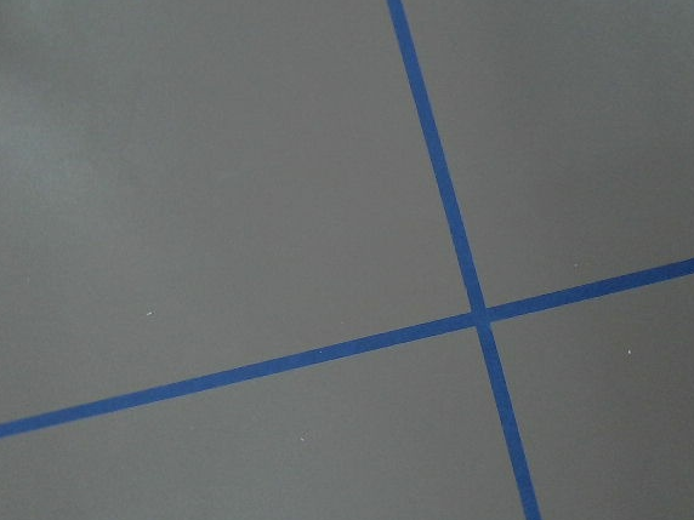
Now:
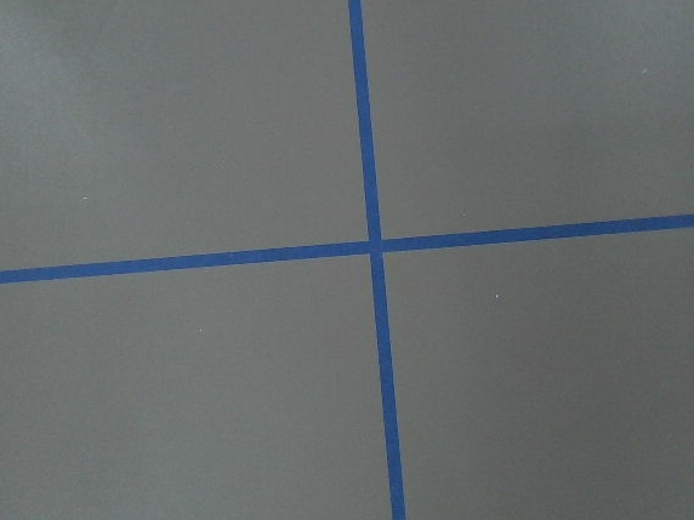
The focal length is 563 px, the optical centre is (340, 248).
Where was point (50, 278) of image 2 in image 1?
[128, 407]
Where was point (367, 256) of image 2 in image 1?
[472, 329]
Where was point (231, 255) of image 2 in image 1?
[320, 351]
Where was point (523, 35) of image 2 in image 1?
[609, 48]
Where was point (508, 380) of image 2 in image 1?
[656, 443]
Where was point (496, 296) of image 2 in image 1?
[627, 351]
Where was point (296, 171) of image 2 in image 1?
[376, 246]
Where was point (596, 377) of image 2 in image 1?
out of view
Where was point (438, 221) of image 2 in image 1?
[547, 277]
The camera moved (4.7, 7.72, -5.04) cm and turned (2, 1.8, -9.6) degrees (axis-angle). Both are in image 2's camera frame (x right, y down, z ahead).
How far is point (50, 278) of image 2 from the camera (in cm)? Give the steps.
Match in image 1: (128, 407)
Lens distortion: small
Corrected for the turn = (128, 407) rotated by (-2, -1.8, 9.6) degrees = (80, 390)
Parallax in y = 390 − 278 = 112 px
Pixels from centre = 390 − 248 = 142 px
Depth = (focal length × move down − pixels from centre × move ahead) ÷ parallax = (563 × 7.72 − 142 × (-5.04)) ÷ 112 = (4346.36 − (-715.68)) ÷ 112 = 5062.04 ÷ 112 = 45.2 cm
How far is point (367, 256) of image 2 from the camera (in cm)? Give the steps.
Match in image 1: (472, 329)
Lens distortion: small
Corrected for the turn = (472, 329) rotated by (-2, -1.8, 9.6) degrees = (437, 368)
Parallax in y = 368 − 256 = 112 px
Pixels from centre = 368 − 248 = 120 px
Depth = (focal length × move down − pixels from centre × move ahead) ÷ parallax = (563 × 7.72 − 120 × (-5.04)) ÷ 112 = (4346.36 − (-604.8)) ÷ 112 = 4951.16 ÷ 112 = 44.2 cm
